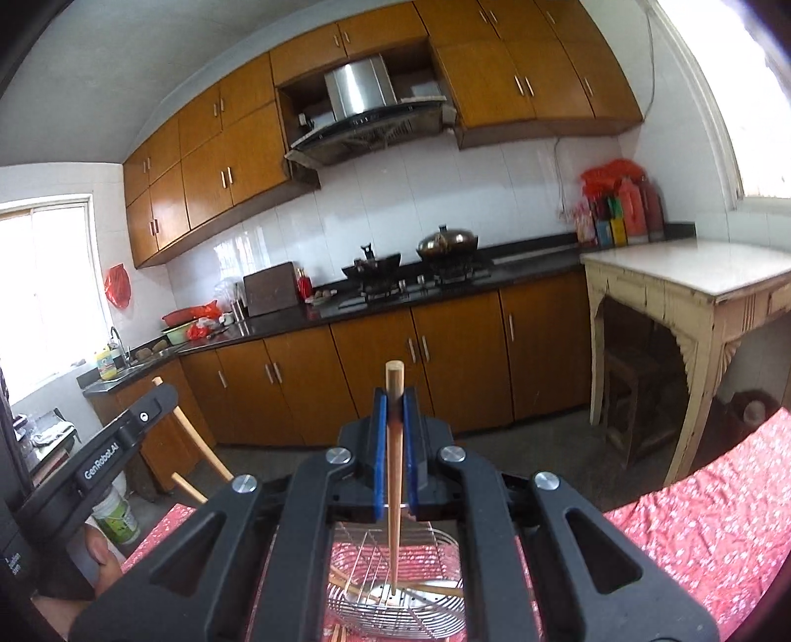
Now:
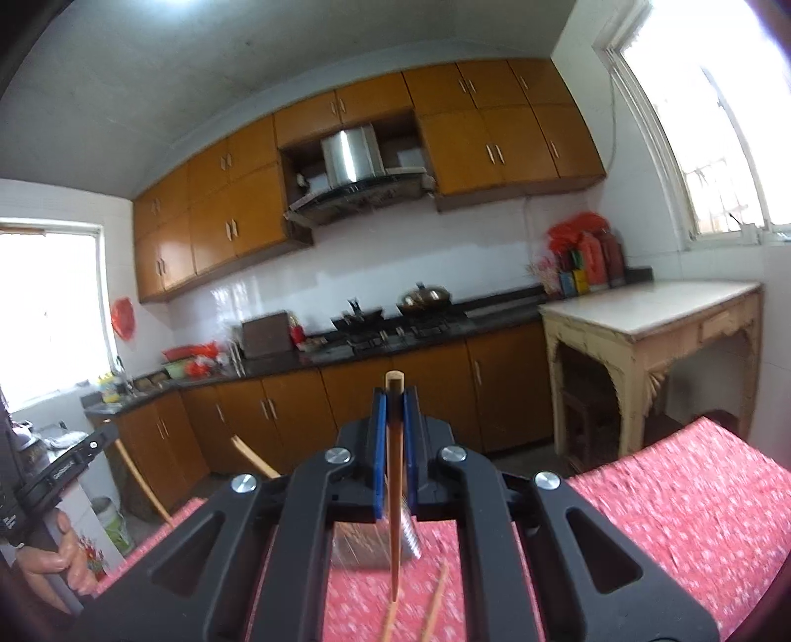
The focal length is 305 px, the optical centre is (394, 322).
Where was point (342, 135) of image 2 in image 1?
[348, 67]
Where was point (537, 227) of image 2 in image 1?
[568, 171]
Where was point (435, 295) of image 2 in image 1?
[460, 238]
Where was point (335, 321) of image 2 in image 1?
[345, 270]
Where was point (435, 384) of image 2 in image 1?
[463, 341]
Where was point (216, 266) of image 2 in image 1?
[212, 218]
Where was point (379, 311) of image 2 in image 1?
[397, 257]
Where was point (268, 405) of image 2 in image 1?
[273, 368]
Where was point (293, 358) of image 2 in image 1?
[301, 314]
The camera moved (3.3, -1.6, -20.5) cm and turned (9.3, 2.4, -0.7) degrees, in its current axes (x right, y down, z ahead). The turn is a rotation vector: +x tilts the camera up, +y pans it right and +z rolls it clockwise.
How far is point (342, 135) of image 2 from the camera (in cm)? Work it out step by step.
Match in image 1: (348, 67)
Lens distortion: too large to triangulate
Depth by eye ≈ 157.7 cm
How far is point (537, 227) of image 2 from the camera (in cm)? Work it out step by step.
Match in image 1: (568, 171)
Lens distortion: too large to triangulate
Depth by eye ≈ 179.9 cm
